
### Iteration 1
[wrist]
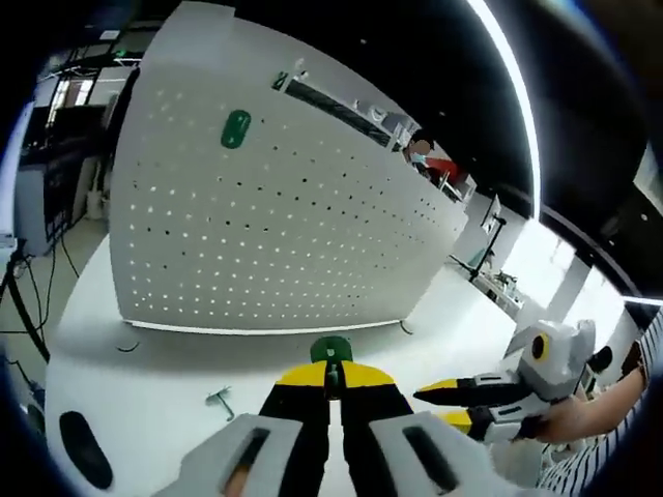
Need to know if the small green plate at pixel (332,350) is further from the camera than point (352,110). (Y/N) N
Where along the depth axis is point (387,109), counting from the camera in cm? 274.7

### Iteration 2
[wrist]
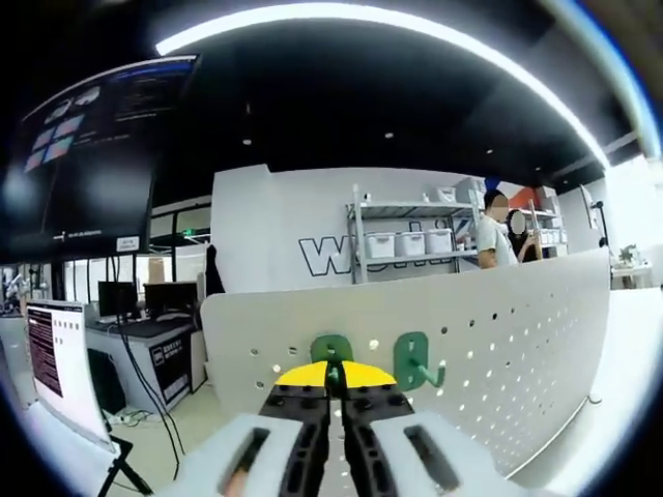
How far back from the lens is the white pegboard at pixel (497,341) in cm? 13.4
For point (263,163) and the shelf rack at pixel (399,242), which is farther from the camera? point (263,163)
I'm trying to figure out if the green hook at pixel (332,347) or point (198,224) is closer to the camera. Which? green hook at pixel (332,347)
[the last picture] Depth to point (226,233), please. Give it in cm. 252.0

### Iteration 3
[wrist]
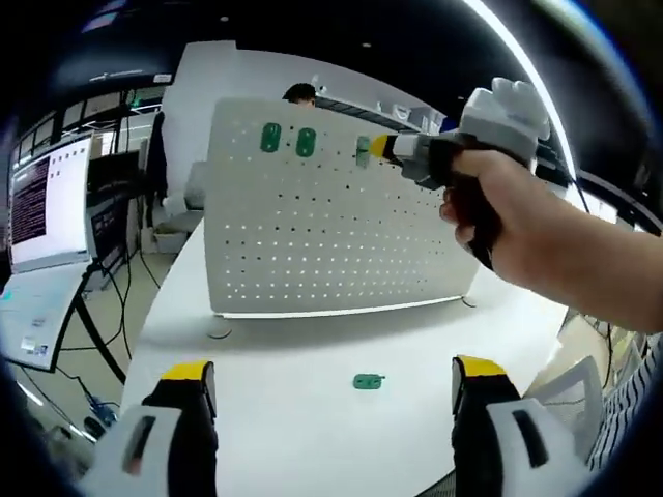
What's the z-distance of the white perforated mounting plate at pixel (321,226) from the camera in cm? 35.5
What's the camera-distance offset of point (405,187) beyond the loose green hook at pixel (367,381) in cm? 7.5
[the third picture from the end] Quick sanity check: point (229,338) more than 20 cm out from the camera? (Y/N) Y
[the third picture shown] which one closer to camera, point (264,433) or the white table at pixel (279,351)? point (264,433)

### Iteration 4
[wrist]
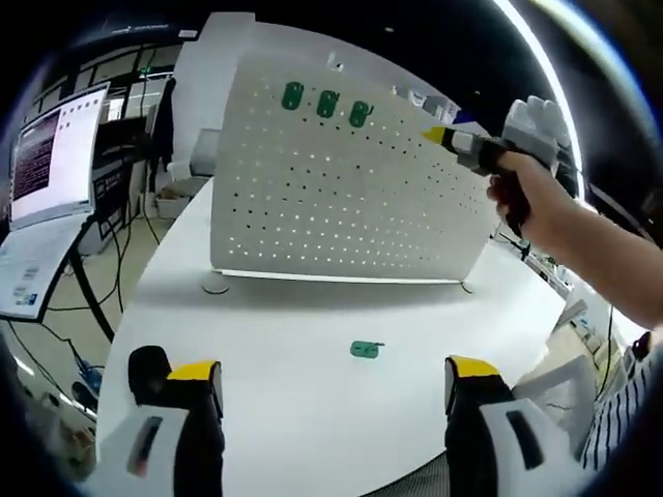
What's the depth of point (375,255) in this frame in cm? 44.8
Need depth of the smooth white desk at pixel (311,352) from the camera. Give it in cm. 28.7
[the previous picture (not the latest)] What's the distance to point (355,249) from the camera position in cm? 39.7
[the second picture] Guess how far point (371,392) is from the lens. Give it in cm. 7.1
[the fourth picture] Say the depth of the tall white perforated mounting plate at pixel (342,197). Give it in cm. 35.6
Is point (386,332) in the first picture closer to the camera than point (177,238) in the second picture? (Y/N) Y
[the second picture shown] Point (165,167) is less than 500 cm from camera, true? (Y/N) Y
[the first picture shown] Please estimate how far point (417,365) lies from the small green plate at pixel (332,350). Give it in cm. 46.7
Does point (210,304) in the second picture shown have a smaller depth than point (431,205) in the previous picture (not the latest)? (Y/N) Y
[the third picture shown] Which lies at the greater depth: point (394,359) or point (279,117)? point (394,359)
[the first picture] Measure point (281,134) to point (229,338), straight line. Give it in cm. 32.8
